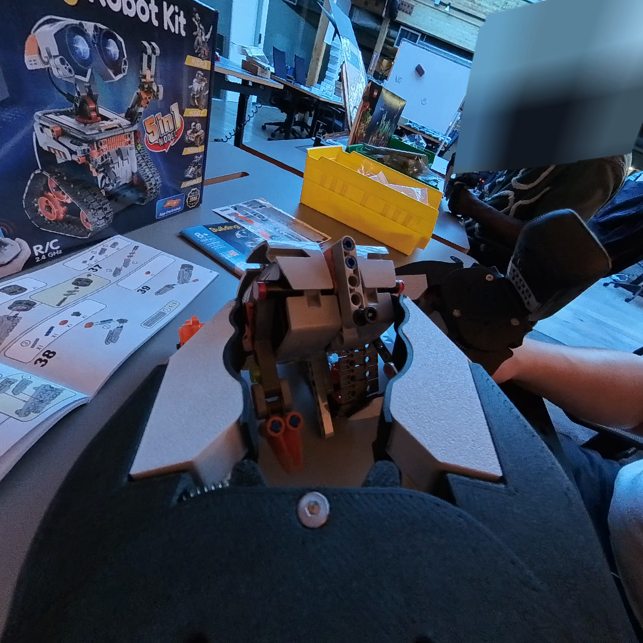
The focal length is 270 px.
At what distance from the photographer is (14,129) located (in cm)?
19.1

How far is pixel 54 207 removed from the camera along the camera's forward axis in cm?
23.8

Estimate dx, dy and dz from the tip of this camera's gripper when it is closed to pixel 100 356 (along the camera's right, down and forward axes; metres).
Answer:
(-0.165, 0.041, 0.049)

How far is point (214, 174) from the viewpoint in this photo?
553mm

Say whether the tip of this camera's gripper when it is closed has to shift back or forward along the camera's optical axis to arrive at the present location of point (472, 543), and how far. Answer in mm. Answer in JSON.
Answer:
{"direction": "back", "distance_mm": 107}

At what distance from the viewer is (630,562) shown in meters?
0.304

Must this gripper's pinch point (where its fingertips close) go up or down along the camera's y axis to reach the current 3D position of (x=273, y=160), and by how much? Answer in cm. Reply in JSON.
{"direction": "up", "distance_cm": 46.6}

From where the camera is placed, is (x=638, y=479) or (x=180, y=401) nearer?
(x=180, y=401)

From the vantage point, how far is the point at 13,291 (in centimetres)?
21.7

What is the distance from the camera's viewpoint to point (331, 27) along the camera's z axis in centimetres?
485.6

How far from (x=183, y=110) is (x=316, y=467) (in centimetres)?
40.1

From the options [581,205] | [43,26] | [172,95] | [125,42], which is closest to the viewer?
[43,26]

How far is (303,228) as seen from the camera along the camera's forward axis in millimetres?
498

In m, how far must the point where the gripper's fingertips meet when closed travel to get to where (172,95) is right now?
0.311

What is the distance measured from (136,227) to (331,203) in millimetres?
362

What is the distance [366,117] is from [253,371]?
3.803 ft

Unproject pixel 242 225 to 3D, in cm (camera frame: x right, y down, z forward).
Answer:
(-12.4, -15.2, 42.7)

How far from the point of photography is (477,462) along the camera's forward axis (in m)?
0.061

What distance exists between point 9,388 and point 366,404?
0.747ft

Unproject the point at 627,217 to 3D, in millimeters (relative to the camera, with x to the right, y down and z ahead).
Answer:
(997, -338, 878)

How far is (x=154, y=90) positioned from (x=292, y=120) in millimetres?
4715

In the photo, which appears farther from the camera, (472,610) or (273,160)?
(273,160)

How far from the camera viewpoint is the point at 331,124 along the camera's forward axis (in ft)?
14.155

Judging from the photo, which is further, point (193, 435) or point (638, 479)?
point (638, 479)

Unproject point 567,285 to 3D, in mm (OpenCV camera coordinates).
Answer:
(130, -19, 143)

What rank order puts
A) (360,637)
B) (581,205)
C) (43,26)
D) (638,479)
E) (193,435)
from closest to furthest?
(360,637) < (193,435) < (43,26) < (638,479) < (581,205)

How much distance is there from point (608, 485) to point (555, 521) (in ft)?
1.838
